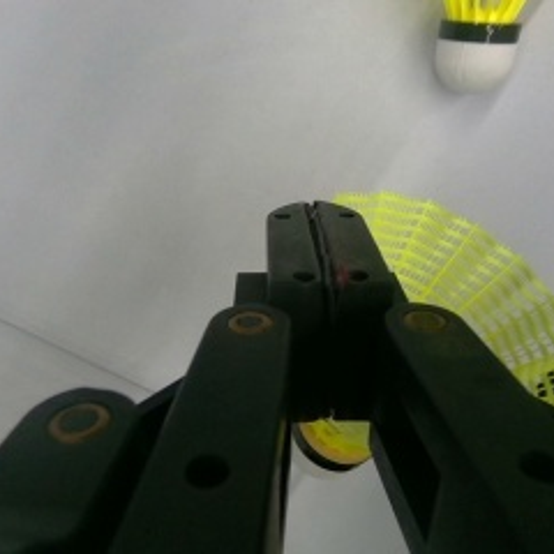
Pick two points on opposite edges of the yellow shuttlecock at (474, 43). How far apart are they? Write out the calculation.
Real size ≈ 2.5 cm
Opposite edges: (440, 37), (515, 50)
Size in the image = sqrt((515 - 440)^2 + (50 - 37)^2) = 76 px
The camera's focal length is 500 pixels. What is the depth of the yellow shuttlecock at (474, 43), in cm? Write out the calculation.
Distance from the camera = focal length * real size / size in the image = 500 * 2.5 / 76 = 16.4 cm
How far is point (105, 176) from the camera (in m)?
0.188
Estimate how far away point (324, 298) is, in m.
0.089
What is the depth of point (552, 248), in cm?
20.8
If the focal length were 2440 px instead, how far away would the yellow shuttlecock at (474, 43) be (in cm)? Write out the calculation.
Distance from the camera = focal length * real size / size in the image = 2440 * 2.5 / 76 = 80.3 cm
